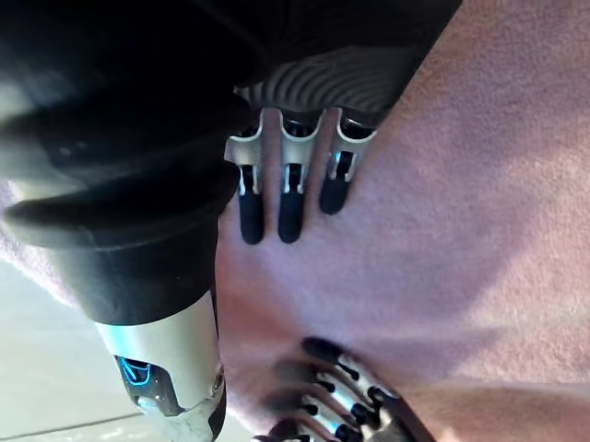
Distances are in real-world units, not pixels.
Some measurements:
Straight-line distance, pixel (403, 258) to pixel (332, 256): 40 mm.
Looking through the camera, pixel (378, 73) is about 76 mm away.
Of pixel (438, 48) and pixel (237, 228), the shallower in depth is pixel (438, 48).
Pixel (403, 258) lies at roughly 157 mm from the camera.
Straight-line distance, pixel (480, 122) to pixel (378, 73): 81 mm.
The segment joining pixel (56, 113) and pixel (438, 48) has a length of 134 mm.
